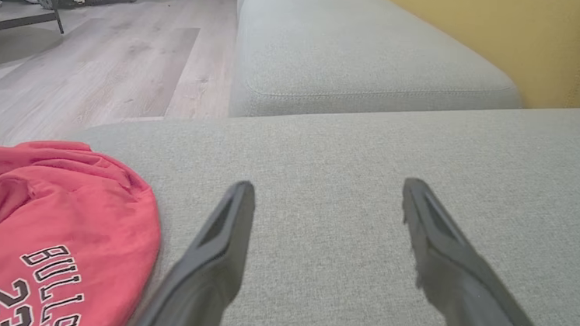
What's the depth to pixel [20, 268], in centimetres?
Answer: about 24.8 centimetres
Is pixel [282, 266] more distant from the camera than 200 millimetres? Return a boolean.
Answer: true
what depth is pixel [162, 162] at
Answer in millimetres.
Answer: about 406 millimetres
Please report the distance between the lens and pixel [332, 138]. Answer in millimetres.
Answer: about 437 millimetres
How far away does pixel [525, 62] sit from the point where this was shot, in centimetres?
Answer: about 74.9 centimetres
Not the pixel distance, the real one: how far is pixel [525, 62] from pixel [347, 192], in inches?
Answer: about 25.4 inches
